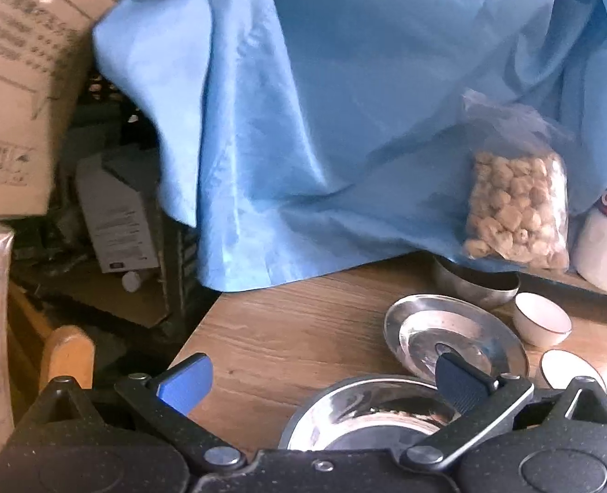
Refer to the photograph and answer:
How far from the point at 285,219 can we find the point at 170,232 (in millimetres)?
162

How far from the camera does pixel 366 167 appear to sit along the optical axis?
1.411 feet

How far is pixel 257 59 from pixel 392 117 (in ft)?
0.566

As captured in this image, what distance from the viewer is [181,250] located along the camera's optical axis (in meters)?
0.308

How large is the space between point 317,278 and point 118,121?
17.52 inches

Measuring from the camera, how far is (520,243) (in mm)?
352

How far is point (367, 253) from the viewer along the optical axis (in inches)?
17.04

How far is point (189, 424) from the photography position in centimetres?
6.8

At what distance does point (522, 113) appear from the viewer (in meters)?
0.353

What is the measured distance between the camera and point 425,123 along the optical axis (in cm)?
38.8

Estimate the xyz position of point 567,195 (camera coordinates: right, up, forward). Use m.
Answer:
(0.341, 0.075, 0.351)

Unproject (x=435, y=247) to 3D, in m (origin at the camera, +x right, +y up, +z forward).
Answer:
(0.160, 0.000, 0.398)

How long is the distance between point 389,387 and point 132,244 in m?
0.336

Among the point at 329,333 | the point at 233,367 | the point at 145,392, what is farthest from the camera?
the point at 329,333

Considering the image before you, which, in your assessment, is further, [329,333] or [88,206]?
[88,206]

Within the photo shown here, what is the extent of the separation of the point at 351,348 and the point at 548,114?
0.449 meters

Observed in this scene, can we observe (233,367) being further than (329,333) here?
No

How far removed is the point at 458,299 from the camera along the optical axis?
0.368m

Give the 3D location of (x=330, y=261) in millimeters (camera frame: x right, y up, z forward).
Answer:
(34, -19, 433)

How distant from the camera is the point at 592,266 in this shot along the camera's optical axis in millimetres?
361

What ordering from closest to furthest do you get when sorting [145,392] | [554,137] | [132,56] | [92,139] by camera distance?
[145,392] → [132,56] → [554,137] → [92,139]

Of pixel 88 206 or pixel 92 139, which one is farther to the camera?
pixel 92 139

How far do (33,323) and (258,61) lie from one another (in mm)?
340
